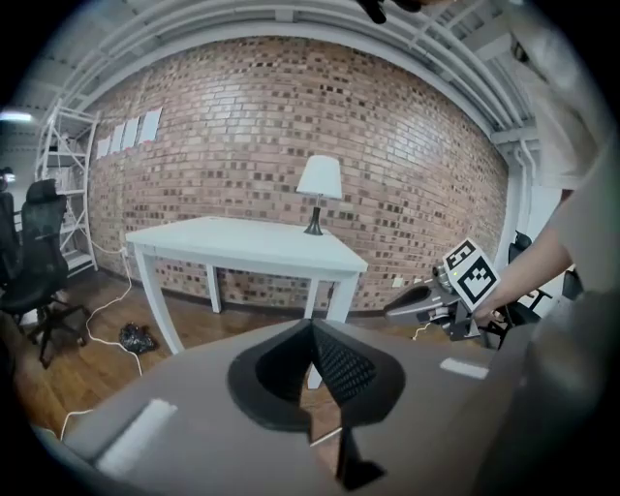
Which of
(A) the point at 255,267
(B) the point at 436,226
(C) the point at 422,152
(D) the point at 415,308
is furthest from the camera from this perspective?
(B) the point at 436,226

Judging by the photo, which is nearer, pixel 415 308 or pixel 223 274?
pixel 415 308

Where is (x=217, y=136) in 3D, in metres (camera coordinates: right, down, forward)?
(-0.612, -0.736, 0.730)

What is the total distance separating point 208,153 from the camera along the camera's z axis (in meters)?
0.755

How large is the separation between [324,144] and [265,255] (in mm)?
854

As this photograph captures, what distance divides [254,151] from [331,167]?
1.818ft

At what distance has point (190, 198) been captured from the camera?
2.684ft

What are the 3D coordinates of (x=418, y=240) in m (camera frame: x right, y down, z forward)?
(0.949, -0.056, 1.100)

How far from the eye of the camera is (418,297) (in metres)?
0.231

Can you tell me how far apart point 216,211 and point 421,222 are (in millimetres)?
1591

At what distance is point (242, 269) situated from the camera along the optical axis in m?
0.387

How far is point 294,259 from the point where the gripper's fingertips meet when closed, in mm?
261

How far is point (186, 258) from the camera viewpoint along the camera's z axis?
35.1 cm

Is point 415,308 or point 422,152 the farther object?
point 422,152

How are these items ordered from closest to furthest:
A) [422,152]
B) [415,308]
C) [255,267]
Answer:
[415,308] < [255,267] < [422,152]

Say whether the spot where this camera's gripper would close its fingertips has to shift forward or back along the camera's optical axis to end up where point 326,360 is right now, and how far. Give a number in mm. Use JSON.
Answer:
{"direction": "back", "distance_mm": 28}

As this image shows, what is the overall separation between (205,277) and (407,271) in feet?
5.559

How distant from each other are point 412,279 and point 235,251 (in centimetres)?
146.7

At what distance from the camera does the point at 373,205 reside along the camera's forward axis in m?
0.974

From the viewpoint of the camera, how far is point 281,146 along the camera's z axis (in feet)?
2.648

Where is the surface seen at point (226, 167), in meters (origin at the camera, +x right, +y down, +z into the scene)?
(-0.542, -0.519, 0.799)

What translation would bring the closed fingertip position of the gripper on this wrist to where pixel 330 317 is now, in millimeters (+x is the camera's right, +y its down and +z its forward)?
(63, 186, 356)

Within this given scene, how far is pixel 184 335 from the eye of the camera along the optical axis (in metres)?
0.708

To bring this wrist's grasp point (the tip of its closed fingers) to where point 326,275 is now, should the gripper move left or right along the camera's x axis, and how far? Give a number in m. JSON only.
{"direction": "right", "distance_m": 0.041}

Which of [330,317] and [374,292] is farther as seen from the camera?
[374,292]

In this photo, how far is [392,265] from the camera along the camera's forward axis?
44.51 inches

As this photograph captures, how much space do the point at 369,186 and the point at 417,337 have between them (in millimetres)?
1330
